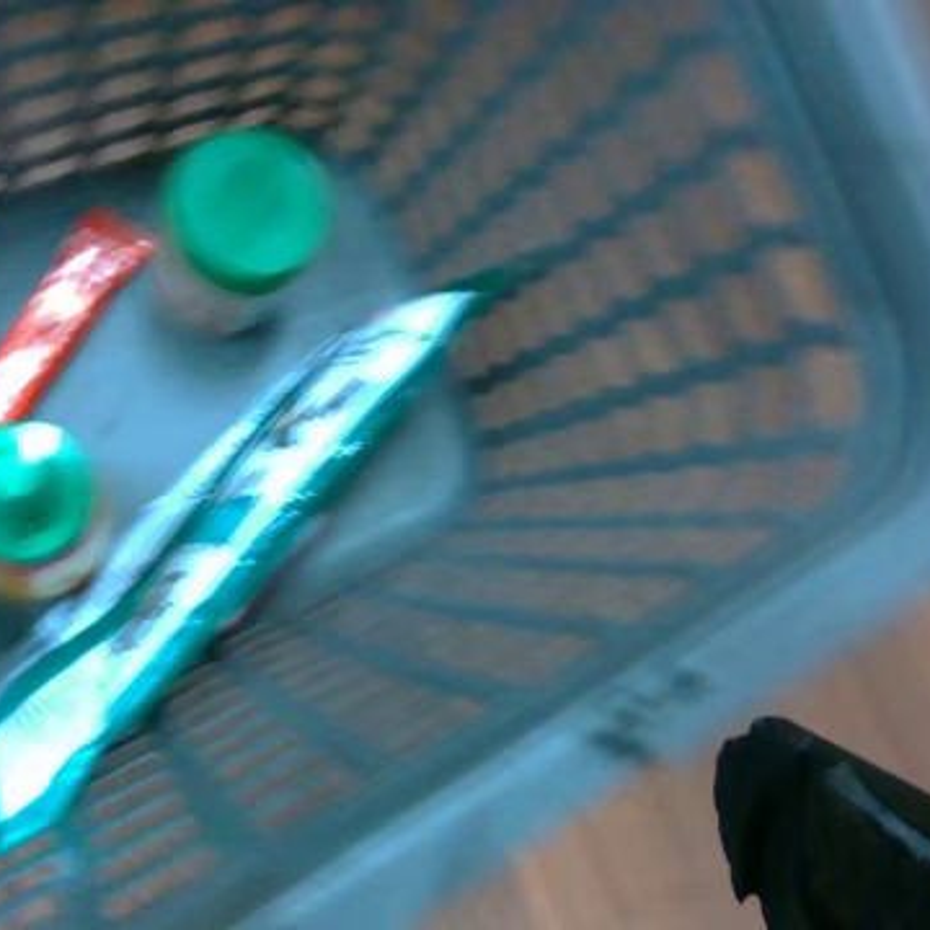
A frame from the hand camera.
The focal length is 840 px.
State the lateral offset of the basket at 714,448 with respect to the gripper tips.
a. 14 centimetres to the left b. 14 centimetres to the right
b. 14 centimetres to the right
Specify the displacement of the fingertips to the green lid at 244,192, resolved along the gripper's left-right, up-down and forward-back axes.
a. 4 centimetres to the left, 2 centimetres down, 28 centimetres forward b. 4 centimetres to the left, 2 centimetres up, 28 centimetres forward c. 4 centimetres to the right, 2 centimetres down, 28 centimetres forward d. 4 centimetres to the right, 2 centimetres up, 28 centimetres forward
b. 4 centimetres to the left, 2 centimetres up, 28 centimetres forward
Would moving the gripper 9 centimetres in its pointing direction leave it still before the basket?
a. Yes b. No
a. Yes
